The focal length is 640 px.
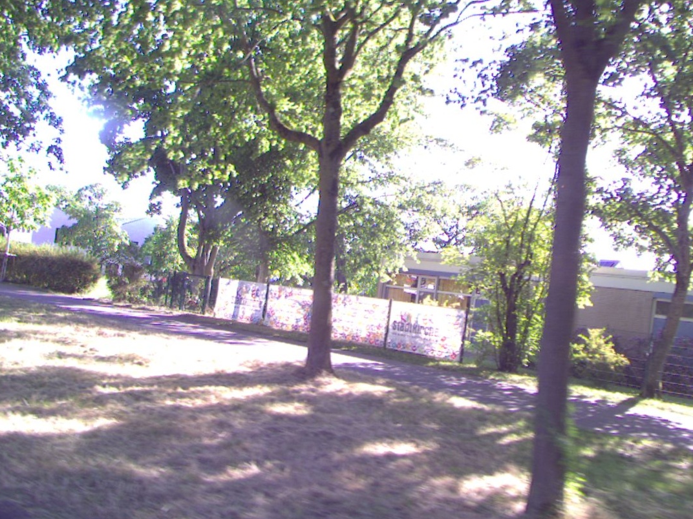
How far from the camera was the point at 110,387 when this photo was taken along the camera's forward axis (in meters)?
7.81

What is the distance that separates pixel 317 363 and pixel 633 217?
9843mm

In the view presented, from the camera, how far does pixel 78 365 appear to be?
371 inches

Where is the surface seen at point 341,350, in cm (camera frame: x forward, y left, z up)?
(1725, 11, -240)

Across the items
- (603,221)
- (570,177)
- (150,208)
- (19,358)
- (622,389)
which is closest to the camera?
(570,177)

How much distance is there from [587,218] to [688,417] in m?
9.64

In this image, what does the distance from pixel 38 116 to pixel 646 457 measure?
657 inches

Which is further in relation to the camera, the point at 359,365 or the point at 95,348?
the point at 359,365

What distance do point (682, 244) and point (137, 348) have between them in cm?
1183

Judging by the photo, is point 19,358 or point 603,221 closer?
point 19,358

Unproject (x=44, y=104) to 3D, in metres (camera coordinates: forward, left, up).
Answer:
(17.99, 8.11, 4.01)

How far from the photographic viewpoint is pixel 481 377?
14742 millimetres

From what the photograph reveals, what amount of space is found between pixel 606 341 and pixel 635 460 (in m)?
12.7

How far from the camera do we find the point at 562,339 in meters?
4.46

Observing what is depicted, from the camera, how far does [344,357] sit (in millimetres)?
15474

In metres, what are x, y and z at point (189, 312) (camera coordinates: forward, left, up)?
(25.80, 6.27, -2.05)

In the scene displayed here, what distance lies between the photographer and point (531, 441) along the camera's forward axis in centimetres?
769

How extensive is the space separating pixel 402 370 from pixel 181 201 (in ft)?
47.8

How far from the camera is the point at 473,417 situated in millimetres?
8956

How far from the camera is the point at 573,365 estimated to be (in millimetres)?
4478

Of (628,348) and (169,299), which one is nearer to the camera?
(628,348)

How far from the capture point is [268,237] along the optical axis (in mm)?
21967

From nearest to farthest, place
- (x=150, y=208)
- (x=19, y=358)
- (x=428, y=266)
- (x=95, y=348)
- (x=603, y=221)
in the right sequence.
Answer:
(x=19, y=358) < (x=95, y=348) < (x=603, y=221) < (x=428, y=266) < (x=150, y=208)
